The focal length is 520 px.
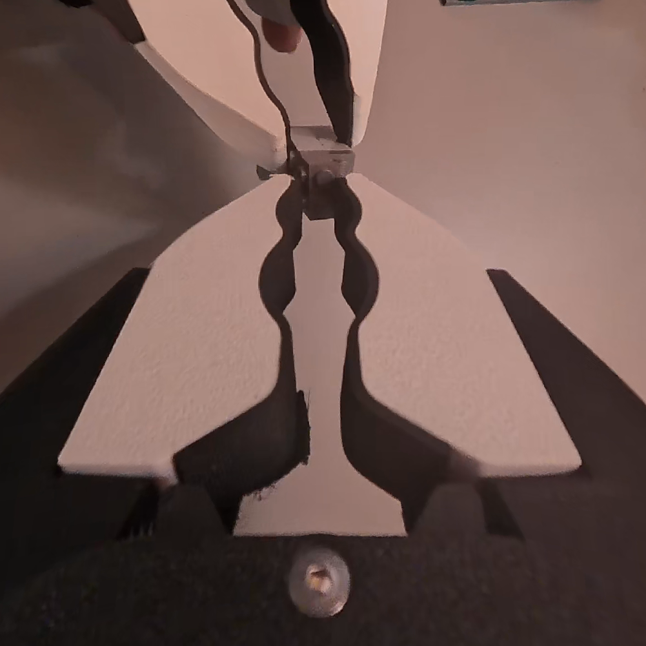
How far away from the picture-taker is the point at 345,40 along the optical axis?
12.1 cm

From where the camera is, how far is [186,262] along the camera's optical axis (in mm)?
96

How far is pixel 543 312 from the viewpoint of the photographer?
0.088 meters

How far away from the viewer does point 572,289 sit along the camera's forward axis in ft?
0.796

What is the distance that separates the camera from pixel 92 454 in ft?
0.227

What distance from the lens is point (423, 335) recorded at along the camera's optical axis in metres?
0.084

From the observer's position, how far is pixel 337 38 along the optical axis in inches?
4.74

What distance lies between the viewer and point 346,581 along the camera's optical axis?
0.185ft

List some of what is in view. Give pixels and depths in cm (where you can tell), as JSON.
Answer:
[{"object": "small grey brick", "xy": [325, 180]}, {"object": "assembly", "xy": [319, 142], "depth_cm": 14.4}]

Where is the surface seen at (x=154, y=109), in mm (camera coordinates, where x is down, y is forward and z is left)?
(-91, 200, 70)
